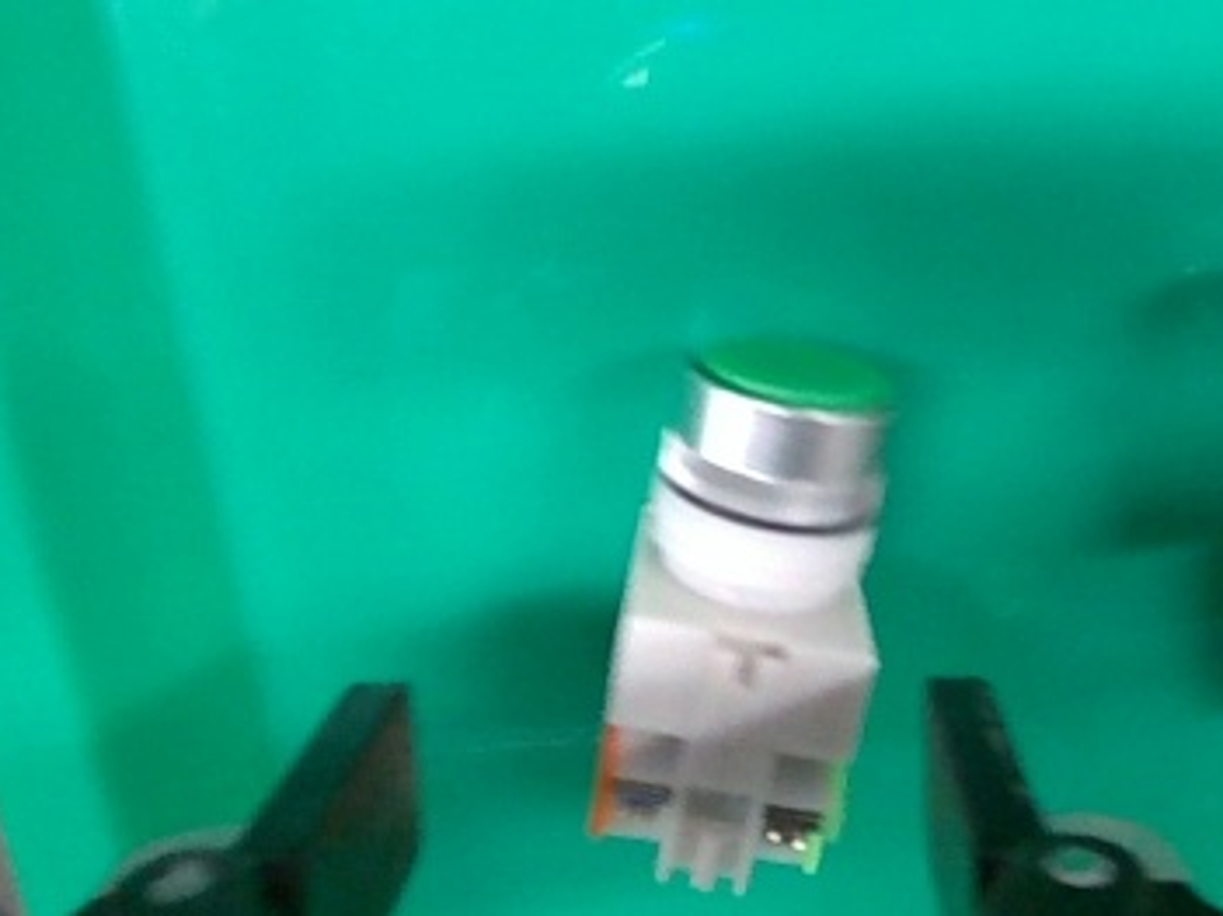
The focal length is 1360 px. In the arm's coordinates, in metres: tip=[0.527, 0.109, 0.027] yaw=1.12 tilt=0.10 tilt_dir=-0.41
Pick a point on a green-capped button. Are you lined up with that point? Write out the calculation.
Green-capped button: pixel (747, 611)
Going straight down, the gripper lands at: (671, 803)
Offset right in the picture ≈ 0.009 m
Offset up in the picture ≈ 0.024 m
Picture right, in the arm's axes = (cos(yaw), sin(yaw)) = (cos(1.12), sin(1.12)) = (0.436, 0.900)
Picture up, in the arm's axes = (-sin(yaw), cos(yaw)) = (-0.900, 0.436)
Move = offset right × picture right + offset up × picture up = 0.009 × (0.436, 0.900) + 0.024 × (-0.900, 0.436) = (-0.018, 0.019) m
New position = tip + move = (0.527, 0.109) + (-0.018, 0.019) = (0.509, 0.128) m
Length of the move = √((-0.018)² + 0.019²) = 0.026 m
Lined up (within 0.02 m)? 0.026 ≥ 0.02, so no
